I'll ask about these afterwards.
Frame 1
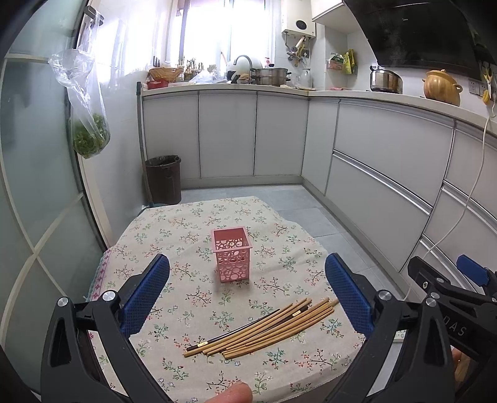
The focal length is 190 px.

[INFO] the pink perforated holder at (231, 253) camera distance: 372 millimetres.
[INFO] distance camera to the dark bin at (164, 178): 1088 millimetres.
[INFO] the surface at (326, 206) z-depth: 1265 millimetres.
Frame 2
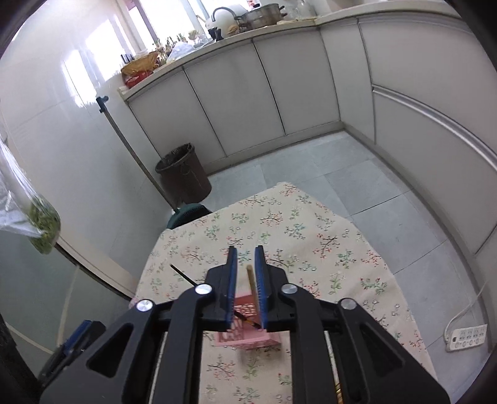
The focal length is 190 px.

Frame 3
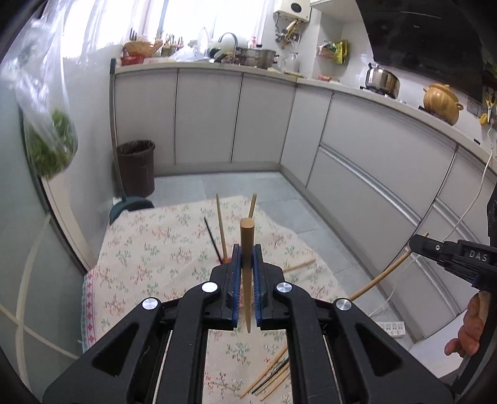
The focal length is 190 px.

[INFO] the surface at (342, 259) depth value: 868 millimetres.
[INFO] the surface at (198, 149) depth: 1240 millimetres.
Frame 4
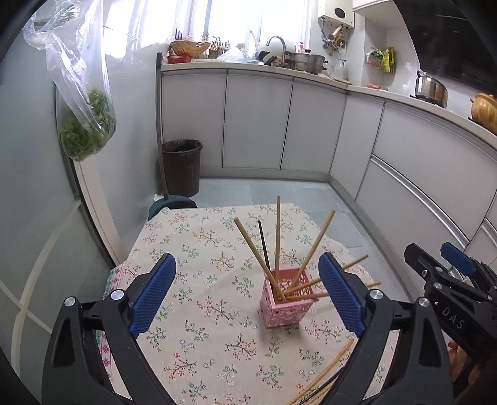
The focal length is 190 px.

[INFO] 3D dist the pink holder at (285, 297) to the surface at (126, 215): 695 millimetres.
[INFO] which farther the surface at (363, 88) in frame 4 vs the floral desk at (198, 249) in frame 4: The surface at (363, 88) in frame 4.
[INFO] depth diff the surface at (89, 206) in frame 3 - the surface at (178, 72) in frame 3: -263 millimetres.
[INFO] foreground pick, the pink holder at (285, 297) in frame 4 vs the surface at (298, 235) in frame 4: The pink holder at (285, 297) in frame 4.
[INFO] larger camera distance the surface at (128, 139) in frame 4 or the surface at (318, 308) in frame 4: The surface at (128, 139) in frame 4.
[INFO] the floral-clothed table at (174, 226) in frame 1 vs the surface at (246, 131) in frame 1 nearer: The floral-clothed table at (174, 226) in frame 1.
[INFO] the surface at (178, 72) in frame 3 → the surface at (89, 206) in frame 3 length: 873 millimetres.
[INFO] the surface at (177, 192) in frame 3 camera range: 1147 millimetres.
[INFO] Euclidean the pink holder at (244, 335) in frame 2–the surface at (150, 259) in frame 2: 413 millimetres.
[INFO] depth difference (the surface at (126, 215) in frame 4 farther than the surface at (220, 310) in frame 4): 347 millimetres.
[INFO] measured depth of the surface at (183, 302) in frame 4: 333 millimetres.
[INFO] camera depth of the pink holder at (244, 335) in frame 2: 289 millimetres.
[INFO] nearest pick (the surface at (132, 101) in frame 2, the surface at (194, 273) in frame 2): The surface at (194, 273) in frame 2.
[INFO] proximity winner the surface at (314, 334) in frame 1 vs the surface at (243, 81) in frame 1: The surface at (314, 334) in frame 1.
